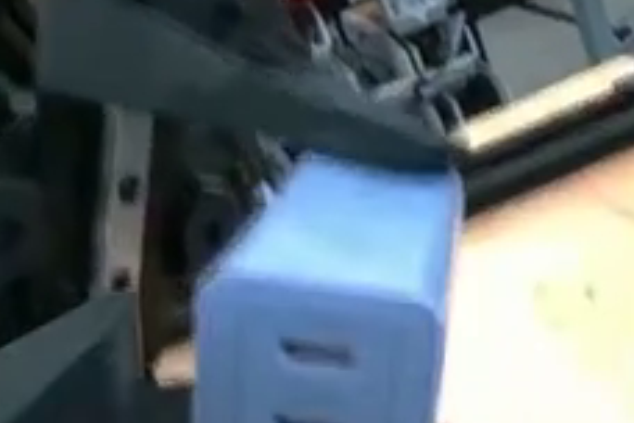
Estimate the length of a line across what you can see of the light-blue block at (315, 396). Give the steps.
Physical size ≈ 2.6 cm
Edges: (196, 382), (431, 411)
Size in pixels = sqrt((431 - 196)^2 + (411 - 382)^2) = 237 px
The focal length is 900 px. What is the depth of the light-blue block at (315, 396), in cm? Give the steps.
Depth = focal length * physical size / size in pixels = 900 * 2.6 / 237 = 9.9 cm
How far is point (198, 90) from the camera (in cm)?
15.5
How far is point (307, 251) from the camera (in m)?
0.105
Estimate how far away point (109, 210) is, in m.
0.183
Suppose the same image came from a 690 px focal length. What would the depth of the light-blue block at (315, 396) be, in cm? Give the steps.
Depth = focal length * physical size / size in pixels = 690 * 2.6 / 237 = 7.6 cm
